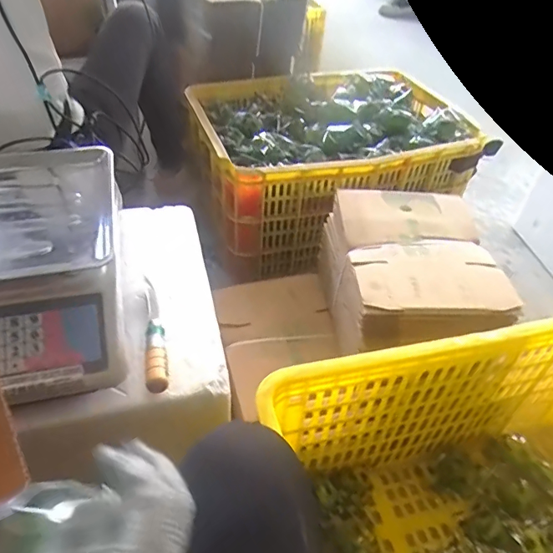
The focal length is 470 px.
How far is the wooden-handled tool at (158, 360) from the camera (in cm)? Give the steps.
Opposite edges: (154, 319), (157, 394)
Actual size across the view ≈ 8.6 cm
Size in pixels = √((157 - 154)² + (394 - 319)²) = 75 px
Depth = focal length · actual size / size in pixels = 470 · 8.6 / 75 = 53.9 cm
